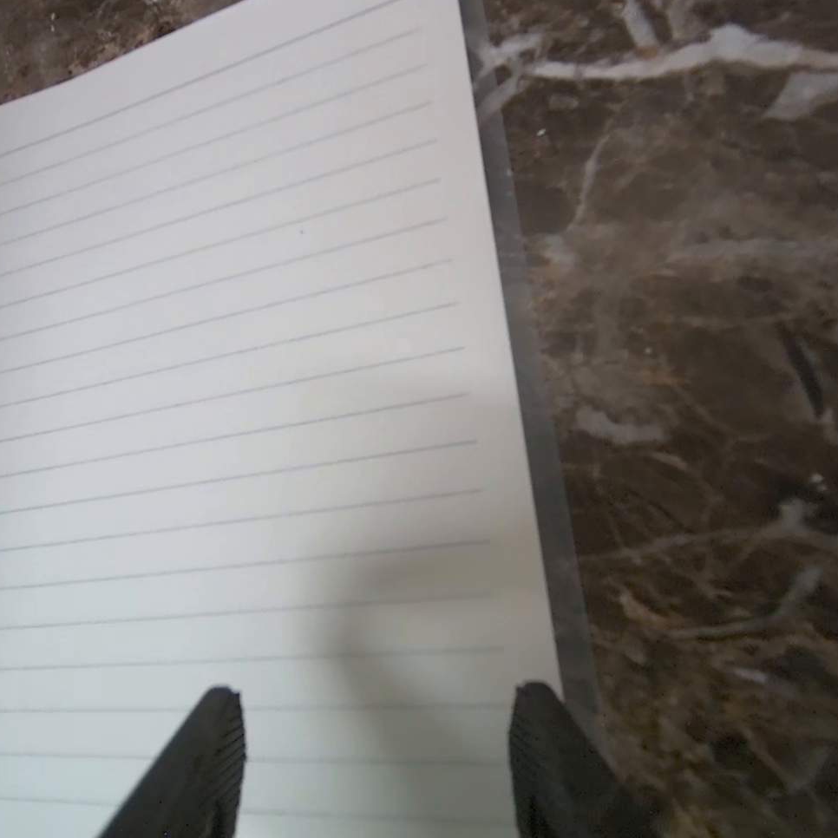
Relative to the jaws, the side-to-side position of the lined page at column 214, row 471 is 38 millimetres to the left.
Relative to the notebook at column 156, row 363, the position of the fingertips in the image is lower.
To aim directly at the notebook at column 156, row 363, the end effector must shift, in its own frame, up.
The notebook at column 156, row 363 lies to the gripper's left.
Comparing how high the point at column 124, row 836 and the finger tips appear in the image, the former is lower.
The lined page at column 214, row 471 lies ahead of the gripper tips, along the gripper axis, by 48 millimetres.
